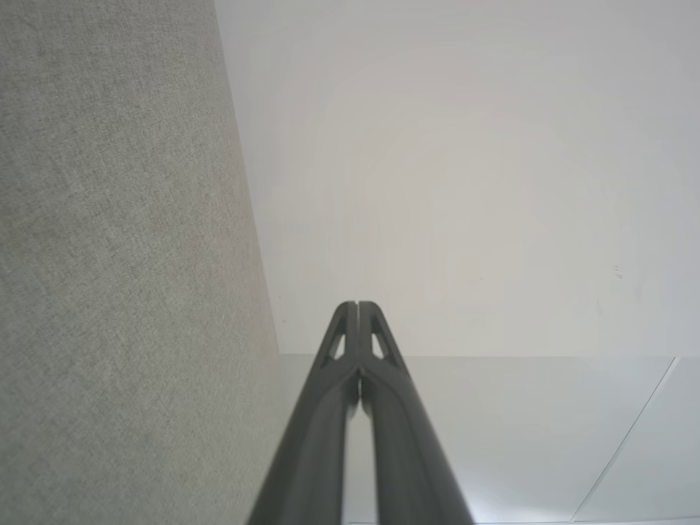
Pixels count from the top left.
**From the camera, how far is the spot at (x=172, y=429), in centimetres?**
about 23.2cm

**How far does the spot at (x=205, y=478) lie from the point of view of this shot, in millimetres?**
about 271mm

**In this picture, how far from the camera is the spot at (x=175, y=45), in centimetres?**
about 24.6cm

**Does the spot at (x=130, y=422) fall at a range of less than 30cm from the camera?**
yes

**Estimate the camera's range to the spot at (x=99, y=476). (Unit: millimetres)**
about 176mm

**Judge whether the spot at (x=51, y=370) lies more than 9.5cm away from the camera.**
yes

